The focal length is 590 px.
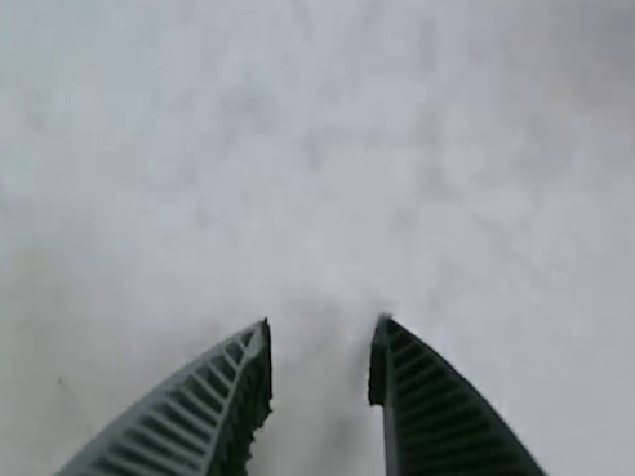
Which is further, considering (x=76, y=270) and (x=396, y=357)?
(x=76, y=270)

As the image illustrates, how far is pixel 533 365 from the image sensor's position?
149mm

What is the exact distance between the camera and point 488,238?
0.502 feet

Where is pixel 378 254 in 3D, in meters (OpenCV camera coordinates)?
(0.016, 0.004, 0.156)

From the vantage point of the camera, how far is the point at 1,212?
170 millimetres

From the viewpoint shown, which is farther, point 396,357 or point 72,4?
point 72,4

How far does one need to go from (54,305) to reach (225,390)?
0.271 ft

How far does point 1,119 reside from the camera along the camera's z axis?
17.2 centimetres

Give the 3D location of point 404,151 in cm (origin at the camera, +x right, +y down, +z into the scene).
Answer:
(2.3, -2.3, 15.7)

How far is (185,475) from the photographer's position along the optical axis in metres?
0.088

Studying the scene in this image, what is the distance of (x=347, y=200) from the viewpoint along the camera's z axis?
0.158 metres

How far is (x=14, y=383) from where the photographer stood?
0.166 metres

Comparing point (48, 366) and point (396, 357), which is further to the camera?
point (48, 366)

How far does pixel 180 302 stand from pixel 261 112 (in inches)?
2.26

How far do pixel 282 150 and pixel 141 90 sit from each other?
0.046 metres

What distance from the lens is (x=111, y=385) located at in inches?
6.39

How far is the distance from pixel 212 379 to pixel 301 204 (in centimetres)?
6.3

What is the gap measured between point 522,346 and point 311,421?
0.186ft

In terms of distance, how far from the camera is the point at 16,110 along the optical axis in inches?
6.77

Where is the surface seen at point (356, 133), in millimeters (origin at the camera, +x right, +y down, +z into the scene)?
(11, -28, 158)

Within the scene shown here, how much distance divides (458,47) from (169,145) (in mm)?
83
